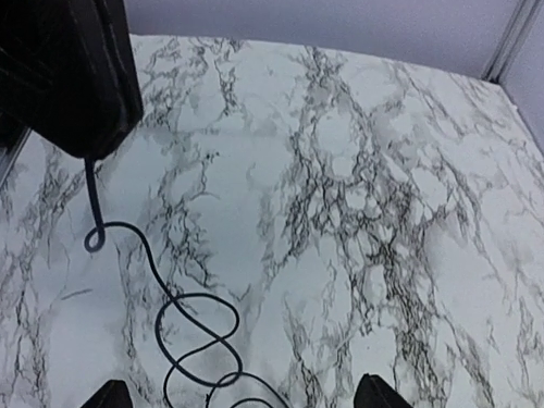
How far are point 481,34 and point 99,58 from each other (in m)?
0.718

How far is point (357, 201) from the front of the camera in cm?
36.6

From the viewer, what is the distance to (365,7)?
545 millimetres

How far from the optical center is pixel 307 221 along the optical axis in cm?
34.4

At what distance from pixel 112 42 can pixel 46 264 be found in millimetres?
283

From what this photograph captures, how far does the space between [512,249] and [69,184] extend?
0.474 metres

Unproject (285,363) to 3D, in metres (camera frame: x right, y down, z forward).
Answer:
(0.012, 0.119, 0.264)

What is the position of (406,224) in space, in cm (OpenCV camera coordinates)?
(13.3, 2.0, 35.7)

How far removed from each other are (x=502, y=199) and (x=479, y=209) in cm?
5.0

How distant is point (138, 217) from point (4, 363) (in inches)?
6.87

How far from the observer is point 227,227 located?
32.8 cm

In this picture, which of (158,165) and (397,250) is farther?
(158,165)

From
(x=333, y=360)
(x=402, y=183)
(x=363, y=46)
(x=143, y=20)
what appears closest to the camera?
(x=333, y=360)

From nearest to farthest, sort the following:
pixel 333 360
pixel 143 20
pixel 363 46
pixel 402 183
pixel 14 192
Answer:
pixel 333 360, pixel 14 192, pixel 402 183, pixel 143 20, pixel 363 46

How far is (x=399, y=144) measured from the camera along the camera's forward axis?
16.85 inches

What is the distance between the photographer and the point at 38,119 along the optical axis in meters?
0.065

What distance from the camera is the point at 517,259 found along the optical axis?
1.153ft

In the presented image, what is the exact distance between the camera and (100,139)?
0.064m

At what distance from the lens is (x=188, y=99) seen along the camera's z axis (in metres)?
0.427

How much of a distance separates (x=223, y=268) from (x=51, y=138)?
247 millimetres

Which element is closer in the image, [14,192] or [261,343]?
[261,343]

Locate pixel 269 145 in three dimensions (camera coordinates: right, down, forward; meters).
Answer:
(-0.003, -0.062, 0.397)

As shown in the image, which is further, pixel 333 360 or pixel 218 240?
pixel 218 240
